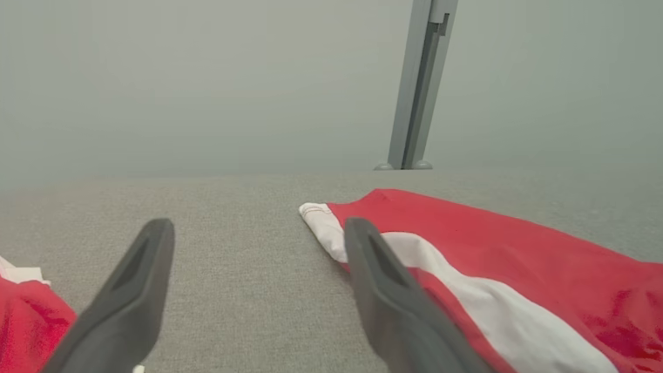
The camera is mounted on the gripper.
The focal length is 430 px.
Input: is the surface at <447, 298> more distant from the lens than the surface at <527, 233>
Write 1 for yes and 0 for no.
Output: 0
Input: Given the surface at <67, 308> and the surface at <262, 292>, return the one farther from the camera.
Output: the surface at <262, 292>
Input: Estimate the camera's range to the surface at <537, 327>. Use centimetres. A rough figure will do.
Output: 22 centimetres
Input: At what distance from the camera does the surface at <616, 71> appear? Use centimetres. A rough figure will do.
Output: 82 centimetres
